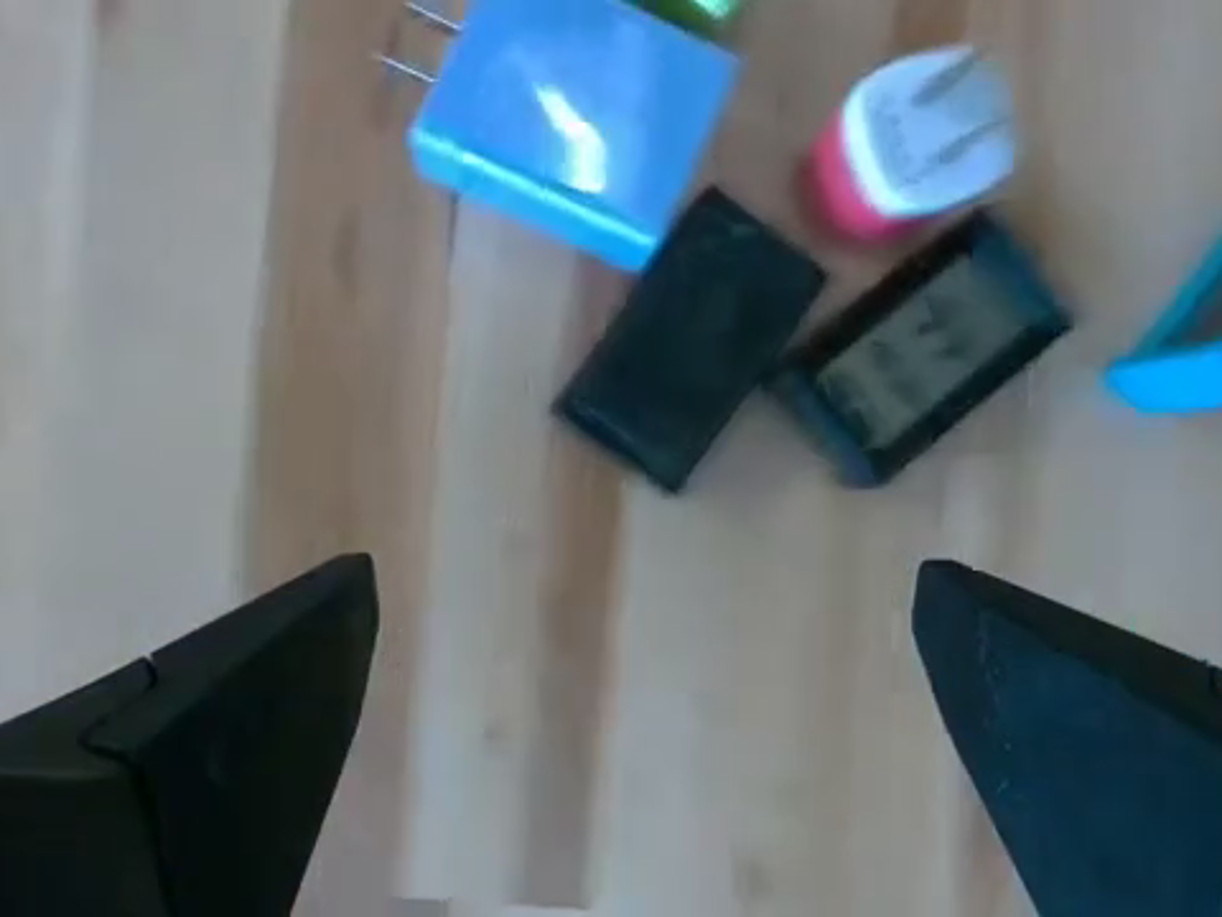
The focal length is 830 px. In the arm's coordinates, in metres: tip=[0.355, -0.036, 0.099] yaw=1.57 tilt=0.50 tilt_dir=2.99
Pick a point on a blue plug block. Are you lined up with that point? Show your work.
Blue plug block: at (571, 128)
Where the gripper would land: (586, 598)
Error right in the picture ≈ -0.007 m
Error up in the picture ≈ 0.094 m
Picture right, in the arm's axes = (cos(yaw), sin(yaw)) = (cos(1.57), sin(1.57)) = (0.001, 1.000)
Picture up, in the arm's axes = (-sin(yaw), cos(yaw)) = (-1.000, 0.001)
Move = error right * picture right + error up * picture up = -0.007 * (0.001, 1.000) + 0.094 * (-1.000, 0.001) = (-0.094, -0.007) m
Target = tip + move = (0.355, -0.036) + (-0.094, -0.007) = (0.261, -0.043) m
Distance to move = sqrt((-0.094)^2 + (-0.007)^2) = 0.094 m
Lined up (within 0.02 m)? 0.094 >= 0.02, so no
